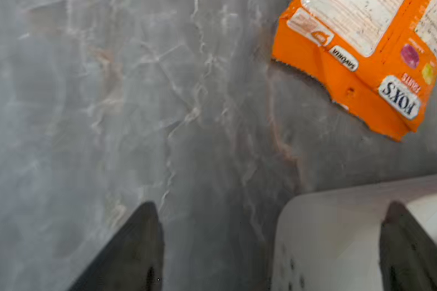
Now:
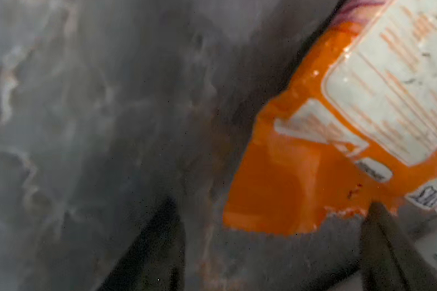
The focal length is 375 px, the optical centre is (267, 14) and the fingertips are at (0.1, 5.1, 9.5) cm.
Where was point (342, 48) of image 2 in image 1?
out of view
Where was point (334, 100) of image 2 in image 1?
[308, 7]
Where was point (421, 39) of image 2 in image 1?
out of view
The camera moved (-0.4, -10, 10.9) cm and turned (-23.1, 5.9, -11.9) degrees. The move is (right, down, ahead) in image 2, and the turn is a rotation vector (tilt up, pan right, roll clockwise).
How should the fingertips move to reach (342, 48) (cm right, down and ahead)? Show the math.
In image 1: out of view, so can't triangulate
Depth by eye ≈ 8.5 cm
Right of the camera = (x - centre x) · depth / focal length = (342 - 267) · 8.5 / 375 = 1.7 cm
Down from the camera = (y - centre y) · depth / focal length = (48 - 14) · 8.5 / 375 = 0.8 cm
From the fingertips = (right, down, depth) - fingertips = (1.7, 0.8, 8.5) - (0.1, 5.1, 9.5) = (1.6, -4.3, -1.0) cm
Between the fingers? no
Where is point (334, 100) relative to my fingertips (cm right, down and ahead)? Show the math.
In image 1: (308, 7)
Lens distortion: small
Corrected for the turn = (308, 7) rotated by (23.1, -5.9, 11.9) degrees = (288, -147)
Shift in y = -147 - 100 = -247 px
Pixels from centre = -147 - 14 = -161 px
Depth = (focal length · move down - pixels from centre · move ahead) / shift = (375 · (-10) - (-161) · 10.9) / (-247) = (-3750 - (-1754.9)) / (-247) = -1995.1 / (-247) = 8.1 cm
Right of the camera ≈ 1.5 cm
Down from the camera ≈ 1.7 cm
From the fingertips = (right, down, depth) - fingertips = (1.5, 1.7, 8.1) - (0.1, 5.1, 9.5) = (1.4, -3.4, -1.4) cm
Between the fingers? no
